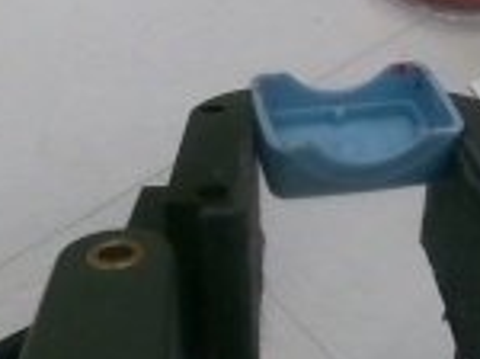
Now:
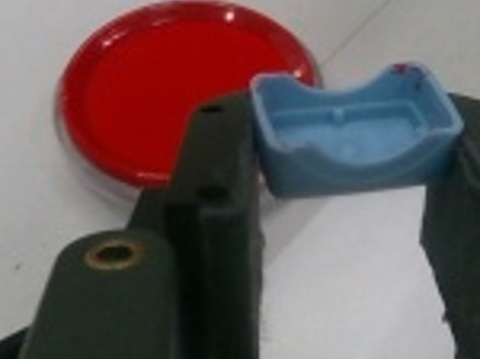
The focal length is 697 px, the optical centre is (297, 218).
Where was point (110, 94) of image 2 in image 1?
out of view
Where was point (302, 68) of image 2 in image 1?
out of view
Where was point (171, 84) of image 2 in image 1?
out of view
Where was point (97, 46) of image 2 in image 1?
out of view
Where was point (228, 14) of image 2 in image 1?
out of view
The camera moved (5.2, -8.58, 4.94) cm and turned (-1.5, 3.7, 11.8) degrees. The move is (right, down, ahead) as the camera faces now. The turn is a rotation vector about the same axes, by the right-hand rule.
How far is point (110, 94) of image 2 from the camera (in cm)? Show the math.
In image 1: out of view, so can't triangulate
Depth ≈ 20.7 cm
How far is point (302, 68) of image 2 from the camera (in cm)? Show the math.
In image 1: out of view, so can't triangulate
Depth ≈ 21.3 cm
